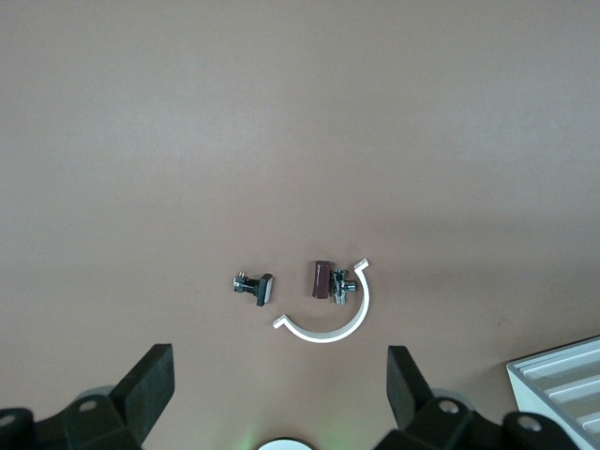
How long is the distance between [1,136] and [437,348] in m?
0.845

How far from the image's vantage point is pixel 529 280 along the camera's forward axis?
632mm

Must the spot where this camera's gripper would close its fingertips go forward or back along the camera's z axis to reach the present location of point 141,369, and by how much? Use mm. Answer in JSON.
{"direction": "back", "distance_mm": 35}

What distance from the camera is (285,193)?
618 mm

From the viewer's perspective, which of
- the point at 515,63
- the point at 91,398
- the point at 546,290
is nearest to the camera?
the point at 91,398

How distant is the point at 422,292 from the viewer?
0.640 metres

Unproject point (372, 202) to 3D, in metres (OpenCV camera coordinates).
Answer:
(0.118, -0.044, 0.617)

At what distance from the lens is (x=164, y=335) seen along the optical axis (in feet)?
2.180

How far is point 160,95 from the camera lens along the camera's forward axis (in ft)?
1.958

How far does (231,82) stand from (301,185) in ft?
0.663

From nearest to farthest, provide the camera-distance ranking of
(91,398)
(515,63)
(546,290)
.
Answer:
(91,398), (515,63), (546,290)

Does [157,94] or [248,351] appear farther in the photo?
[248,351]

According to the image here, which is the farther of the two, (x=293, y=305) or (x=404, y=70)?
(x=293, y=305)

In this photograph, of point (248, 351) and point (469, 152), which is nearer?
point (469, 152)

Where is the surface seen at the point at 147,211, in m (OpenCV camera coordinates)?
(-0.270, -0.031, 0.629)

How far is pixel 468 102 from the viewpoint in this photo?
0.587 m

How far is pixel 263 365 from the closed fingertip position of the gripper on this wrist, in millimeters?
543

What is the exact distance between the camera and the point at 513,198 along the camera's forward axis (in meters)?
0.610

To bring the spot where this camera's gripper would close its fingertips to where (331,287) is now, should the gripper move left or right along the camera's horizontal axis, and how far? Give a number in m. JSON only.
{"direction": "right", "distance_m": 0.060}

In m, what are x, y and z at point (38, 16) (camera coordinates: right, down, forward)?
(-0.424, -0.342, 0.581)

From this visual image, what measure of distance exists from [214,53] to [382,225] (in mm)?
396

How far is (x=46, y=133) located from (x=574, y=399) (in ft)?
3.131

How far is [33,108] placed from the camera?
0.605m

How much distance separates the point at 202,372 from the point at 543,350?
62.5 cm

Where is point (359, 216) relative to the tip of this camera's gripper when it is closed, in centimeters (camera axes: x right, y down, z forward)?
(10.7, -8.4, 45.7)

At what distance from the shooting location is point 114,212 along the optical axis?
2.069 feet

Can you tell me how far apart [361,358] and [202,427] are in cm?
33.5
